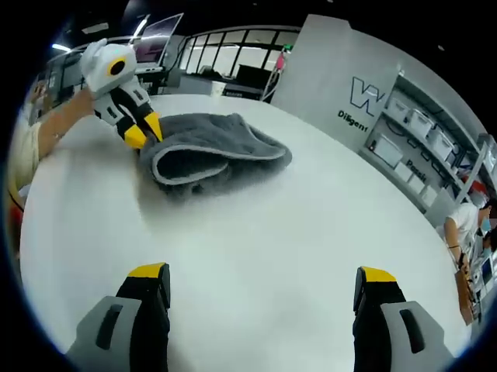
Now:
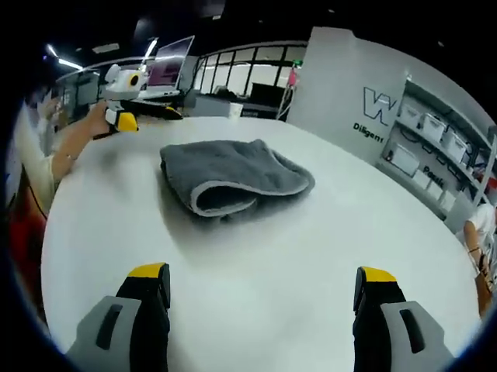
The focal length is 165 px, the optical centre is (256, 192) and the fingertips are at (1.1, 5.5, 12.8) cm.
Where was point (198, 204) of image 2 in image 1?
[162, 171]
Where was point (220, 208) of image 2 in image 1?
[189, 176]
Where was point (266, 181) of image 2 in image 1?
[239, 149]
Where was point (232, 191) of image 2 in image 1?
[199, 156]
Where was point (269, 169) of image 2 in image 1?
[244, 141]
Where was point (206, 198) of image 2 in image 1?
[171, 165]
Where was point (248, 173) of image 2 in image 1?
[222, 142]
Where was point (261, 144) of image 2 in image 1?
[238, 118]
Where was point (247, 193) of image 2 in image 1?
[215, 157]
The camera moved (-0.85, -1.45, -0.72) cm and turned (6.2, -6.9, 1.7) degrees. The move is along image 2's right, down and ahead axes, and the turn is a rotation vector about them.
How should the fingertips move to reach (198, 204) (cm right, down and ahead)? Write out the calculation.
Match in image 1: (162, 171)
Lens distortion: too large to triangulate
Estimated depth ≈ 14.7 cm
Right of the camera ≈ -5.4 cm
Down from the camera ≈ 1.1 cm
From the fingertips = (right, down, depth) − fingertips = (-5.4, 1.1, 14.7) − (1.1, 5.5, 12.8) = (-6.5, -4.4, 1.9) cm
Between the fingers? no
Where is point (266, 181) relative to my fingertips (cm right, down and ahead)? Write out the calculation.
Match in image 1: (239, 149)
Lens distortion: too large to triangulate
Estimated depth ≈ 23.2 cm
Right of the camera = (x − centre x) × depth / focal length = (266 − 256) × 23.2 / 165 = 1.4 cm
Down from the camera = (y − centre y) × depth / focal length = (181 − 192) × 23.2 / 165 = -1.5 cm
From the fingertips = (right, down, depth) − fingertips = (1.4, -1.5, 23.2) − (1.1, 5.5, 12.8) = (0.3, -7.0, 10.4) cm
Between the fingers? no
